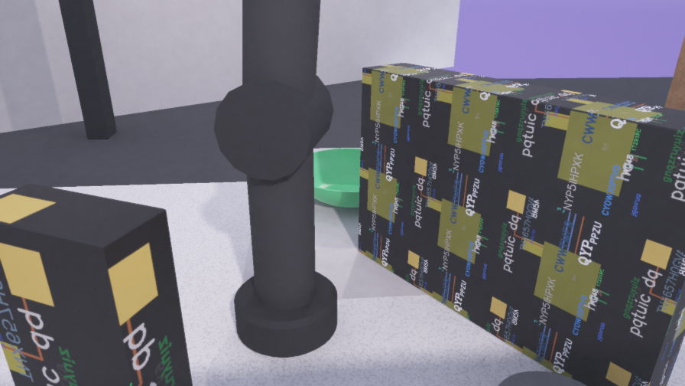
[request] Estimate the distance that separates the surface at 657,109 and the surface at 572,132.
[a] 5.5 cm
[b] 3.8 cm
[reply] a
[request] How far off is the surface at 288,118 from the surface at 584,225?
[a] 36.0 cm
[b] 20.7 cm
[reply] b
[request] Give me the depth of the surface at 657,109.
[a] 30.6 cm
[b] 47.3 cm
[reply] a
